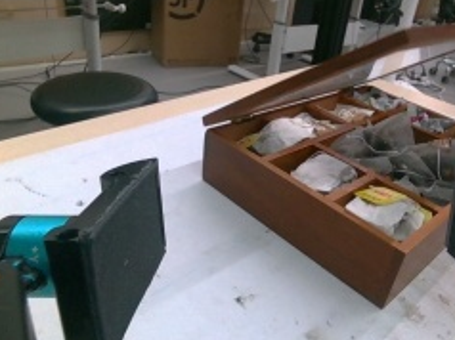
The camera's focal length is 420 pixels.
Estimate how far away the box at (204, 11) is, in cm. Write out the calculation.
Real size ≈ 53.2 cm
Edges: (153, 6), (240, 15)
Apparent size = sqrt((240 - 153)^2 + (15 - 6)^2) = 87 px
Depth = focal length * real size / apparent size = 420 * 53.2 / 87 = 256.8 cm
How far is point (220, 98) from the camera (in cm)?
56.3
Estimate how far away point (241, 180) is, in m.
0.340
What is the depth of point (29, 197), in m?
0.324
